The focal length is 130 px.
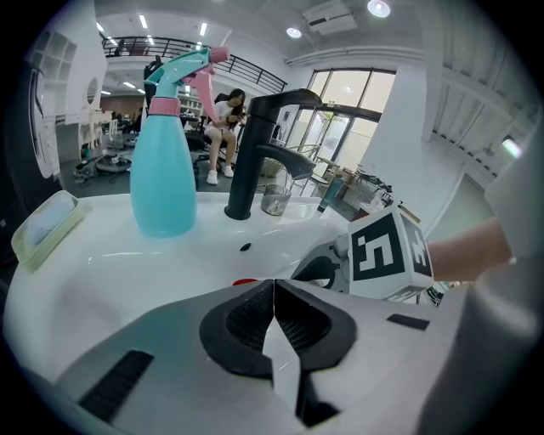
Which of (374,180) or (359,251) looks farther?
(374,180)

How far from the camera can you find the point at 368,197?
2.60 m

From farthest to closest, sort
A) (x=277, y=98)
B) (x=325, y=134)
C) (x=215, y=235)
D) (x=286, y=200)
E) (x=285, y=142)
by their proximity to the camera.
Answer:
(x=285, y=142) → (x=325, y=134) → (x=286, y=200) → (x=215, y=235) → (x=277, y=98)

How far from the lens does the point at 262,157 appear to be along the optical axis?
0.531 feet

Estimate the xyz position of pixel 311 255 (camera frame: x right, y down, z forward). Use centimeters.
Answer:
(6.6, 6.5, 20.8)

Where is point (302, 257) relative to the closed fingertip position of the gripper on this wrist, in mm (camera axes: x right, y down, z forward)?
(69, 50, 213)

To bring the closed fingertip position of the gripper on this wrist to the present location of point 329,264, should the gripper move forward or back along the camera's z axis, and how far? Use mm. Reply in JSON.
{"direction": "forward", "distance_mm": 66}

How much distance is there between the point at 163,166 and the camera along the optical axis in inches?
3.84

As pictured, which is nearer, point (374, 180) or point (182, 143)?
point (182, 143)

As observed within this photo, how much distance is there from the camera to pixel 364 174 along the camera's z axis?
240.2 cm

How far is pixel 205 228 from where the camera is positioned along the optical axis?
0.552 feet

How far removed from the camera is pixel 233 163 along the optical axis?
6.805 feet

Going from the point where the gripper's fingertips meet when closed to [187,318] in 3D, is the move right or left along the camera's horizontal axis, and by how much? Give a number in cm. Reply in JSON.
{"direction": "left", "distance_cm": 4.9}

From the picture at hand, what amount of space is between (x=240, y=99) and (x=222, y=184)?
113.4 cm

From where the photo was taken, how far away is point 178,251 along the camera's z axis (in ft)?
0.42

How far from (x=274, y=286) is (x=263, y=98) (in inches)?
7.84

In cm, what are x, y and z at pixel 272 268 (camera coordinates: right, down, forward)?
(-0.1, 11.0, 26.3)

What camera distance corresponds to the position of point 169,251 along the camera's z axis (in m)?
0.12

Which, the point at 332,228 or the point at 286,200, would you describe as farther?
the point at 332,228

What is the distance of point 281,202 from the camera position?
0.809 feet

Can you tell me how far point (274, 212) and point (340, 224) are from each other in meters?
0.22

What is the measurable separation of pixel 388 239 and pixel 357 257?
0.04m

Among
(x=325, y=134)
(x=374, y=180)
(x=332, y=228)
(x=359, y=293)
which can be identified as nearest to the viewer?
(x=359, y=293)

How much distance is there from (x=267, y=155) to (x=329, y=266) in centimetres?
17.7

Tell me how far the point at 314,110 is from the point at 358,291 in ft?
17.48

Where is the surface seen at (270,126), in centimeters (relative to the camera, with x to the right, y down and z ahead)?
(-0.3, -11.8, 14.5)

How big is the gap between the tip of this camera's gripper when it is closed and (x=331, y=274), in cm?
10.2
